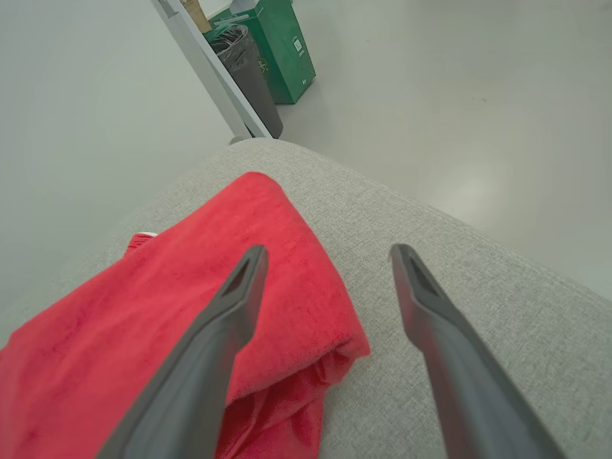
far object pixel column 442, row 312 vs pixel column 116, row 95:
Pixel column 116, row 95.
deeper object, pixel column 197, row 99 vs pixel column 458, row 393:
Pixel column 197, row 99.
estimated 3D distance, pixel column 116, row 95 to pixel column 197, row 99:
12.8 cm.
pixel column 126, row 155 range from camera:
55.0 cm.
